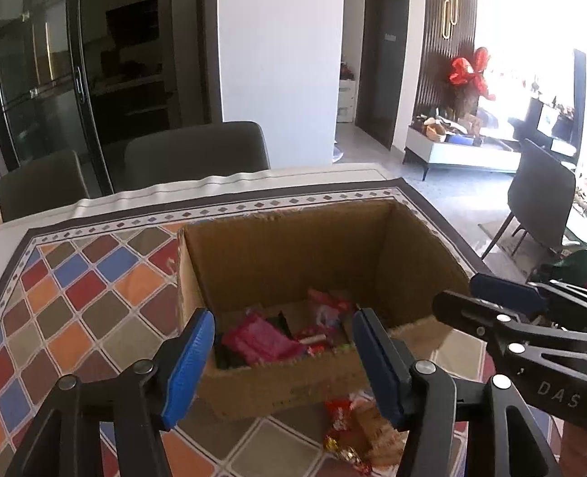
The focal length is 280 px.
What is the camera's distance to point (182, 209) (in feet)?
1.75

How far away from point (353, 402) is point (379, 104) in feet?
11.11

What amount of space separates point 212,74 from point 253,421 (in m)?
1.31

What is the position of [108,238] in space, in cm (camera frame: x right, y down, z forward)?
(-35.8, -0.1, 45.6)

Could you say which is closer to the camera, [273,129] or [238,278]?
[238,278]

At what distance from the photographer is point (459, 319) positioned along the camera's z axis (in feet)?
0.40

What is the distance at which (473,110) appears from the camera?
2128mm

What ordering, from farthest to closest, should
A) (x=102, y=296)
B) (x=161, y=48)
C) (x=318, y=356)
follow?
(x=161, y=48), (x=102, y=296), (x=318, y=356)

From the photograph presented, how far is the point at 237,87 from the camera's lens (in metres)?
1.16

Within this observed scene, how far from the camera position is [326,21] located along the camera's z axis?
1.03 meters

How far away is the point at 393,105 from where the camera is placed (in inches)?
105.17

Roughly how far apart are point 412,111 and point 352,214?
2.50m

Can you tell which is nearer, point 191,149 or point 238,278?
point 238,278

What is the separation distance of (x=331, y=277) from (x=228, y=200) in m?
0.31

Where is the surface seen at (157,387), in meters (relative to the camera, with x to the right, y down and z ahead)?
(-0.039, 0.043, 0.066)

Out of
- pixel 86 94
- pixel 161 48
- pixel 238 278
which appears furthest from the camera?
pixel 161 48

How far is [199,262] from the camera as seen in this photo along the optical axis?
0.27 metres

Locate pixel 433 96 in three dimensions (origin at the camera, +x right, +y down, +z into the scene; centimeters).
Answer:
(132.2, -132.8, 213.5)

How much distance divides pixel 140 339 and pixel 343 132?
3.27m

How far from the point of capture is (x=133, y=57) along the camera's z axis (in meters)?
2.35

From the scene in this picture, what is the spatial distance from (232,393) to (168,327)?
0.20 meters

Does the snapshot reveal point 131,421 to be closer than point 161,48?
Yes

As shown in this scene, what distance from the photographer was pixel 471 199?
208.6cm
